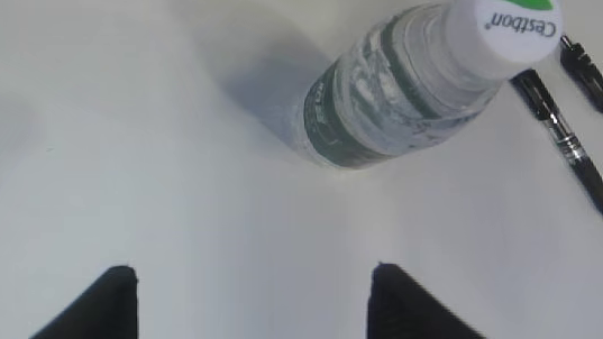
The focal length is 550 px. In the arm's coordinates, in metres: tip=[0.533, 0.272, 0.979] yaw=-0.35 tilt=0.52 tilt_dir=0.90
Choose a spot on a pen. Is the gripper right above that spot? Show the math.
Pen: pixel (529, 84)
Spot straight below the gripper: (187, 257)
Offset right in the image: about 0.217 m
Offset up in the image: about 0.111 m
Image right, in the arm's axes = (cos(yaw), sin(yaw)) = (cos(-0.35), sin(-0.35)) = (0.939, -0.343)
Image up, in the arm's axes = (-sin(yaw), cos(yaw)) = (0.343, 0.939)
Move = offset right * image right + offset up * image up = 0.217 * (0.939, -0.343) + 0.111 * (0.343, 0.939) = (0.242, 0.030) m
Goal = tip + move = (0.533, 0.272) + (0.242, 0.030) = (0.775, 0.302) m
Length of the move = sqrt(0.242^2 + 0.030^2) = 0.244 m
Lined up (within 0.02 m)? 0.244 >= 0.02, so no
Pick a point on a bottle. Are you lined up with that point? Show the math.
Bottle: pixel (429, 67)
Spot straight below the gripper: (187, 257)
Offset right in the image: about 0.072 m
Offset up in the image: about 0.073 m
Image right, in the arm's axes = (cos(yaw), sin(yaw)) = (cos(-0.35), sin(-0.35)) = (0.939, -0.343)
Image up, in the arm's axes = (-sin(yaw), cos(yaw)) = (0.343, 0.939)
Move = offset right * image right + offset up * image up = 0.072 * (0.939, -0.343) + 0.073 * (0.343, 0.939) = (0.093, 0.044) m
Goal = tip + move = (0.533, 0.272) + (0.093, 0.044) = (0.626, 0.316) m
Length of the move = sqrt(0.093^2 + 0.044^2) = 0.103 m
Lined up (within 0.02 m)? 0.103 >= 0.02, so no
